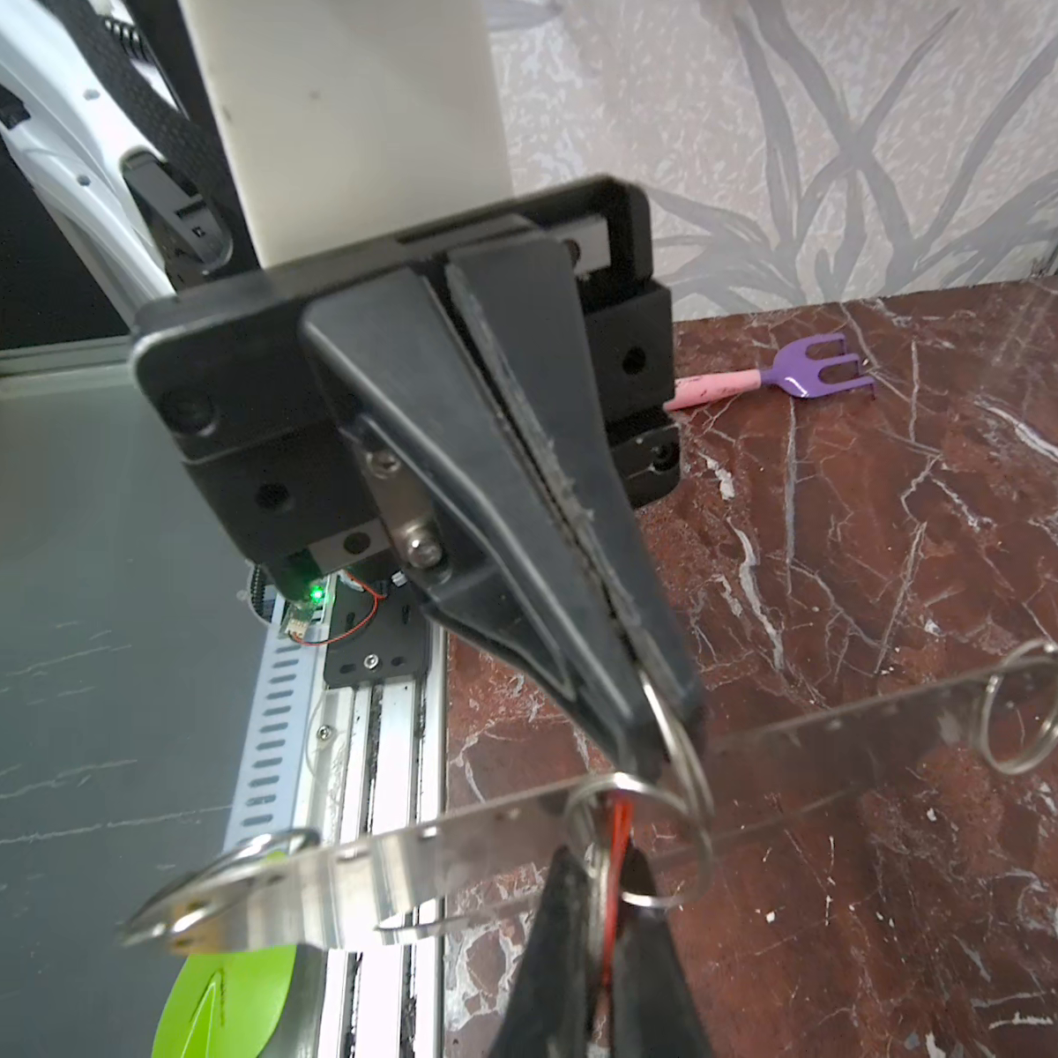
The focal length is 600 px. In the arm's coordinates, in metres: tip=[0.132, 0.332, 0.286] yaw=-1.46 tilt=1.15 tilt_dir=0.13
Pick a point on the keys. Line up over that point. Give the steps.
Keys: pixel (618, 823)
Going straight down, the gripper lands at: (604, 998)
Offset right in the picture ≈ 0.006 m
Offset up in the picture ≈ 0.004 m
Picture right, in the arm's axes = (cos(yaw), sin(yaw)) = (cos(-1.46), sin(-1.46)) = (0.111, -0.994)
Picture up, in the arm's axes = (-sin(yaw), cos(yaw)) = (0.994, 0.111)
Move = offset right × picture right + offset up × picture up = 0.006 × (0.111, -0.994) + 0.004 × (0.994, 0.111) = (0.005, -0.006) m
Goal = tip + move = (0.132, 0.332) + (0.005, -0.006) = (0.137, 0.326) m
Distance to move = √(0.005² + (-0.006)²) = 0.008 m
Lined up already (within 0.02 m)? 0.008 < 0.02, so yes
